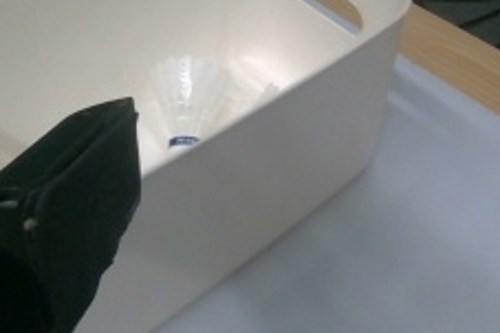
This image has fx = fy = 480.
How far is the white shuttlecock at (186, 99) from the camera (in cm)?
40.3
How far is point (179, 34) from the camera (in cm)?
38.6
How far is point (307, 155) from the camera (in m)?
0.260
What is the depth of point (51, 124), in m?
0.352
